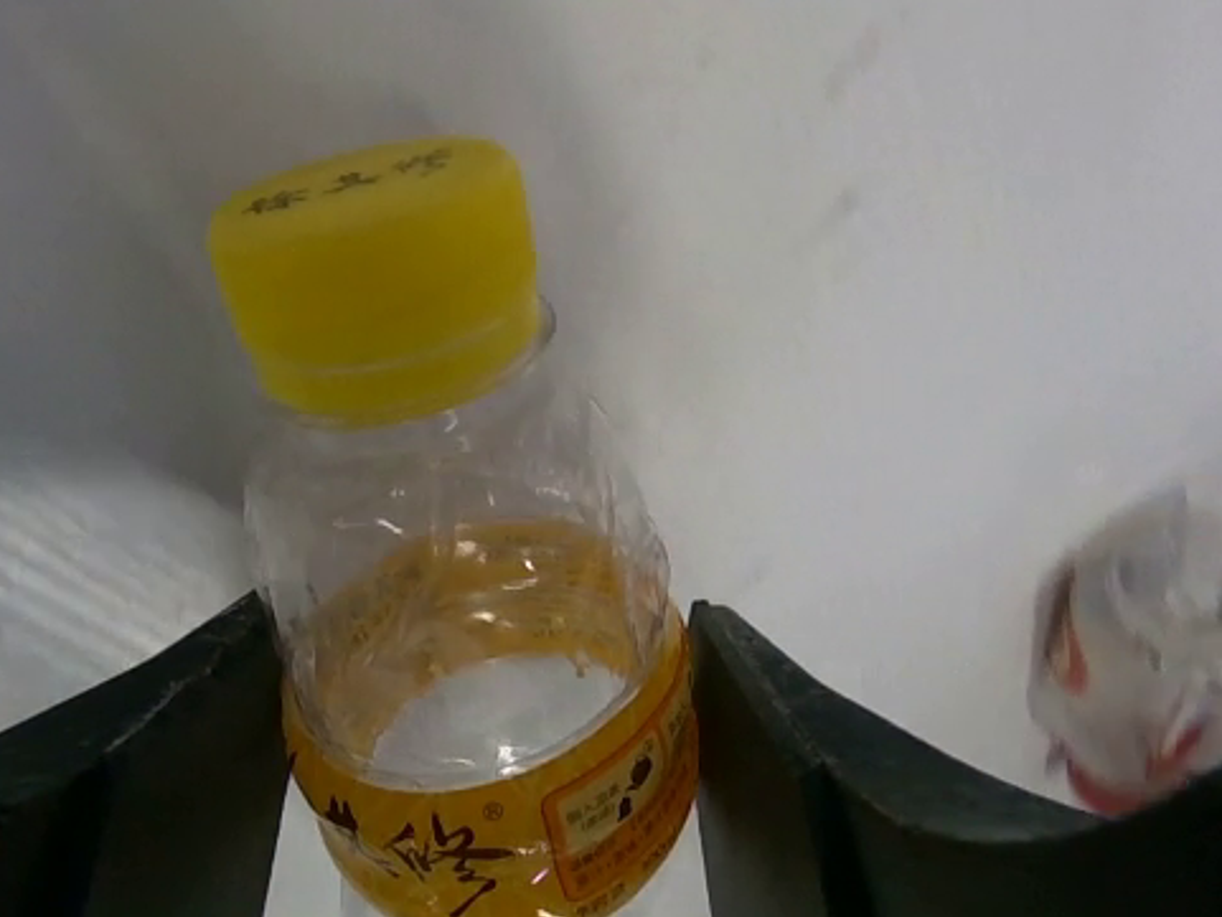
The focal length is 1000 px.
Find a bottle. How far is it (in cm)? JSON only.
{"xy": [489, 712], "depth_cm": 11.2}
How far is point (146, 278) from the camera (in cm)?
12.9
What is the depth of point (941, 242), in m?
0.195
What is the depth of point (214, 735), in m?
0.106
